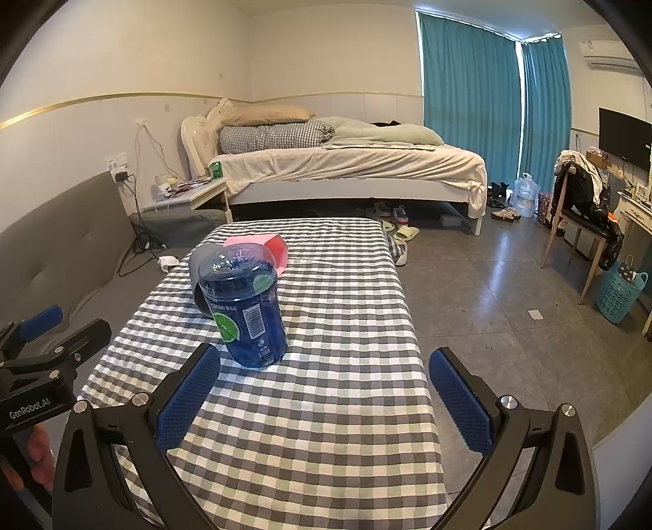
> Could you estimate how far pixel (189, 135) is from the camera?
I'd estimate 1.38 meters.
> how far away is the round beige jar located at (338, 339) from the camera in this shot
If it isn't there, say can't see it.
can't see it
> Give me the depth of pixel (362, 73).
It's roughly 2.27 meters from the lens.
